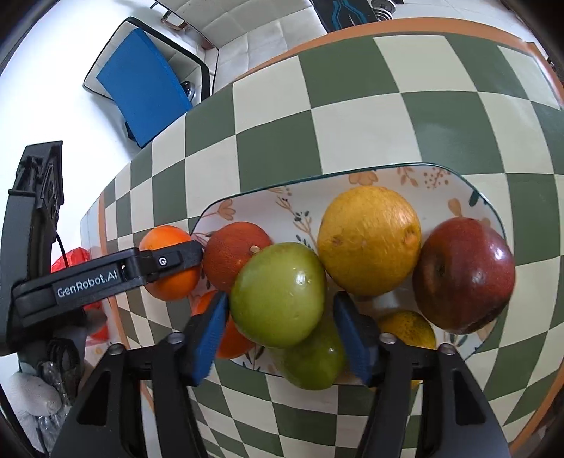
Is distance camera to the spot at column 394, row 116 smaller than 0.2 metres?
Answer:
Yes.
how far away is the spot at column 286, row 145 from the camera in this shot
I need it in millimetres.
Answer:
I'd estimate 178 millimetres.
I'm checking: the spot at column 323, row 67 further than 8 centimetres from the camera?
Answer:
Yes.
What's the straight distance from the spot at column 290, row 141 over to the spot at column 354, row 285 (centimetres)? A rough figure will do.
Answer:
approx 13 centimetres
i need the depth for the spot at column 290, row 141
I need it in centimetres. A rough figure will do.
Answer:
Around 18 centimetres.
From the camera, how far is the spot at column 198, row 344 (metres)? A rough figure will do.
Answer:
The spot at column 198, row 344 sits about 0.07 metres away.
